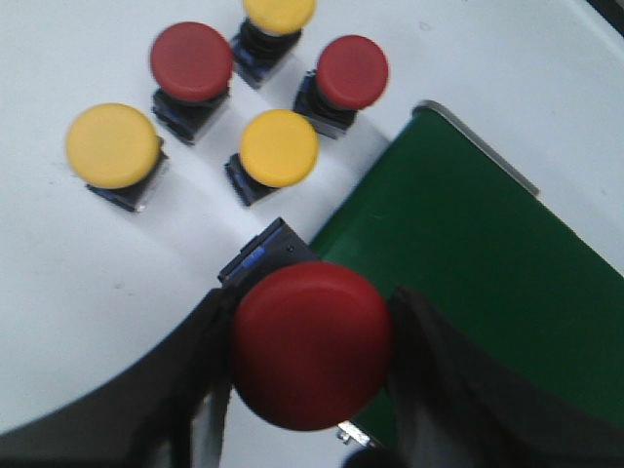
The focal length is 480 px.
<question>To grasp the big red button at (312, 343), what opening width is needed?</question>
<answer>Something like 37 millimeters.</answer>
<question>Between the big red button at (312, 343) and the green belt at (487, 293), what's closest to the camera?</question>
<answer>Looks like the big red button.</answer>
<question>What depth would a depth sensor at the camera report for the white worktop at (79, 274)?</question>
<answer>Around 268 millimeters.</answer>
